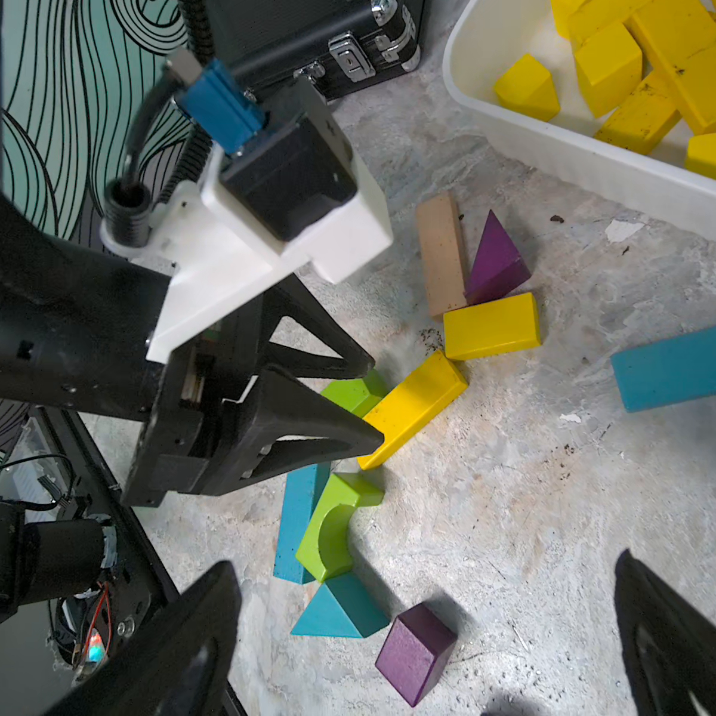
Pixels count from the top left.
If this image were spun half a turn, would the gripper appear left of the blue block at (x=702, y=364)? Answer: No
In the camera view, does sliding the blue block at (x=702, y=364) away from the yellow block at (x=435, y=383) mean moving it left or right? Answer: Right
